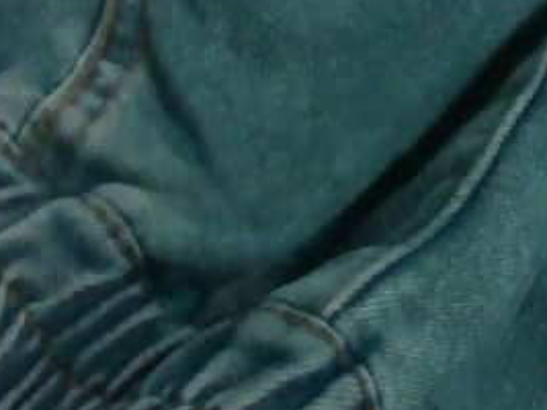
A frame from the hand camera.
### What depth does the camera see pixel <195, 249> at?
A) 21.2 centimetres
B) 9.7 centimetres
A

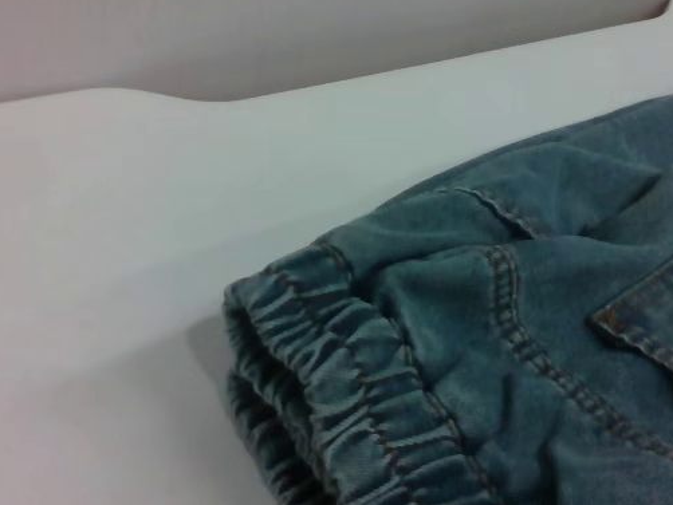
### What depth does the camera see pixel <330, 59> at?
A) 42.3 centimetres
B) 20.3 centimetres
A

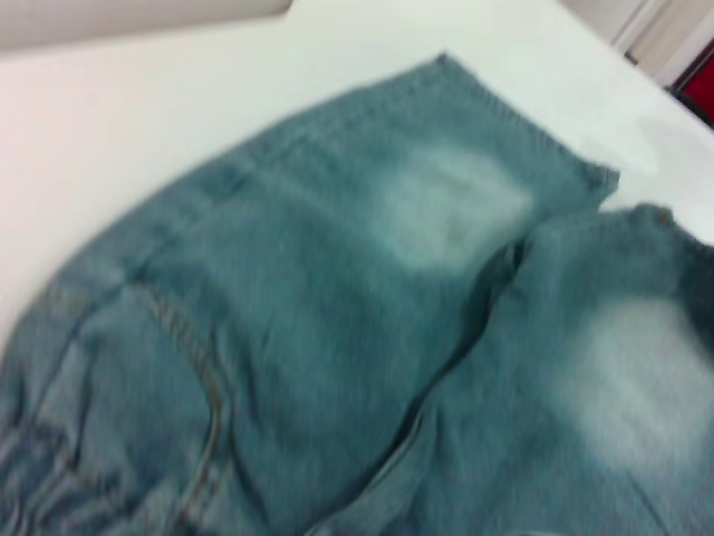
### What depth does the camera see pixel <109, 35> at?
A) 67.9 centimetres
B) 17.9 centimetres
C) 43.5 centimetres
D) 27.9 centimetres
C

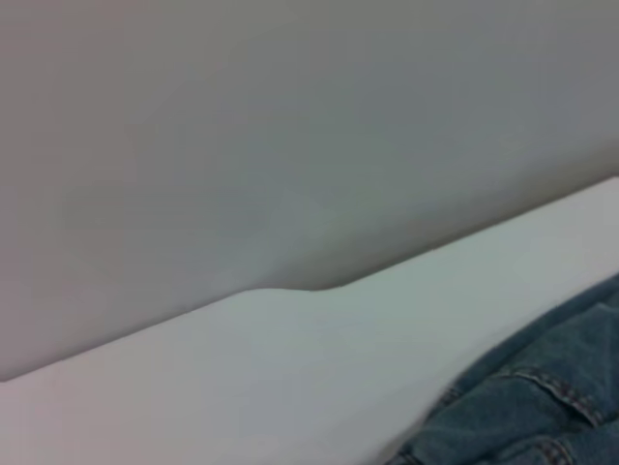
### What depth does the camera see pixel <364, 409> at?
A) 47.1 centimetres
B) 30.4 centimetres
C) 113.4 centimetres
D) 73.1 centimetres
B

